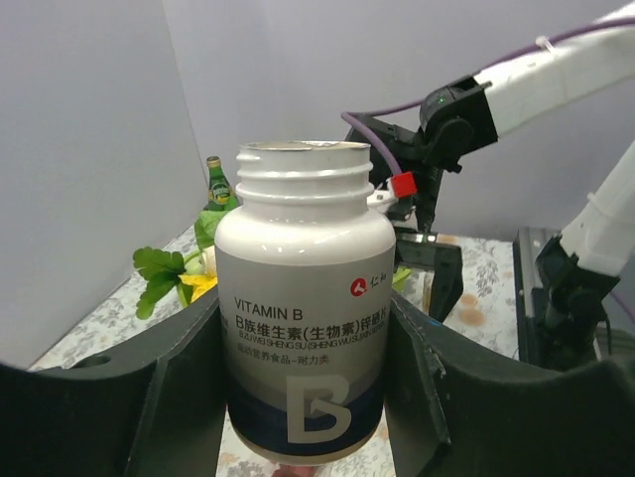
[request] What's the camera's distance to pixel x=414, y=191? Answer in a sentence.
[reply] The distance between the lens and pixel x=414, y=191 is 33.0 centimetres.
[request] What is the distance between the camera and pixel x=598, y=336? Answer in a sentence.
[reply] The range from the camera to pixel x=598, y=336 is 54.6 centimetres.
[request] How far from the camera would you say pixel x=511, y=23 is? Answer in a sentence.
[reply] The estimated depth of pixel x=511, y=23 from the camera is 61.7 centimetres.
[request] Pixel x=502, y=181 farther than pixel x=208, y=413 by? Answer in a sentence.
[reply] The front-to-back separation from pixel x=208, y=413 back to pixel x=502, y=181 is 64.8 centimetres.
